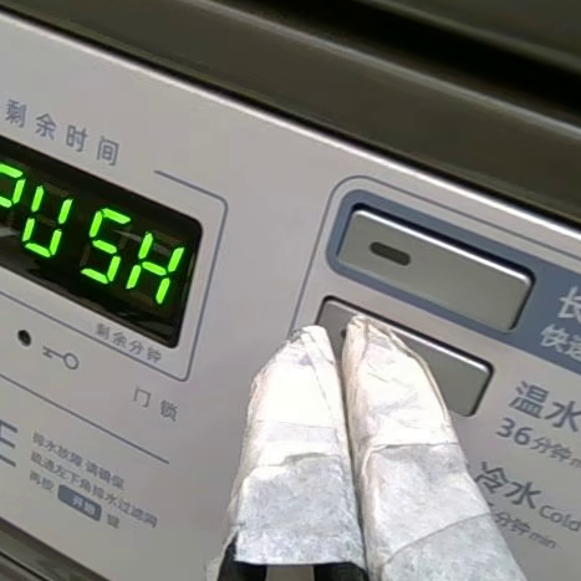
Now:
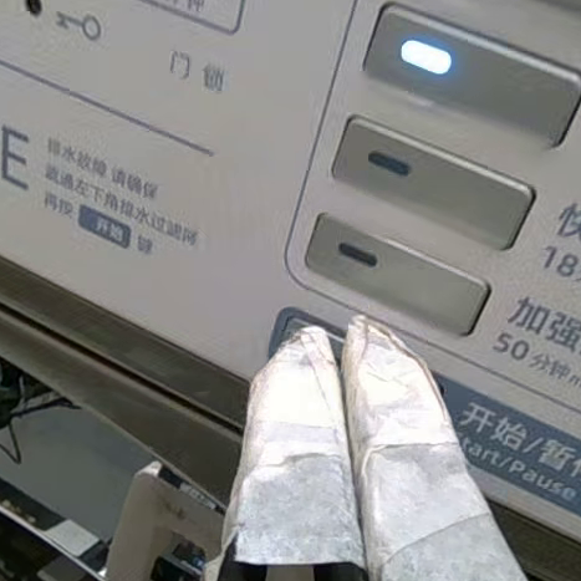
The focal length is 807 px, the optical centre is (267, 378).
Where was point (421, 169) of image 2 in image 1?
hidden
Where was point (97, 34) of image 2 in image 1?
[75, 366]
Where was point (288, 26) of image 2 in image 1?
[226, 384]
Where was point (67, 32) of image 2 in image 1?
[51, 361]
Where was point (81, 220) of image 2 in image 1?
[60, 495]
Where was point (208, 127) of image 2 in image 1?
[165, 442]
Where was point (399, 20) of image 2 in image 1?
hidden
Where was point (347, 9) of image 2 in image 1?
hidden
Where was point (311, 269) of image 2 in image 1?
hidden
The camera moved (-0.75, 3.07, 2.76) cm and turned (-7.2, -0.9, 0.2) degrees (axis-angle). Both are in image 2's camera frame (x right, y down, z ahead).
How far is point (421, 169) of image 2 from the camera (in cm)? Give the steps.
Match in image 1: hidden, so can't triangulate
Estimated depth: about 10.9 cm
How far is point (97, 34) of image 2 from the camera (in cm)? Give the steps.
Match in image 1: (75, 366)
Lens distortion: small
Without the rotation = (75, 366) rotated by (7.2, 0.9, -0.2) degrees = (86, 265)
Parallax in y = 265 - 34 = 231 px
Pixels from centre = 265 - 378 = -113 px
Depth = (focal length * move down - pixels from centre * move ahead) / parallax = (807 * 3.07 - (-113) * 2.76) / 231 = (2477.49 - (-311.88)) / 231 = 2789.37 / 231 = 12.1 cm
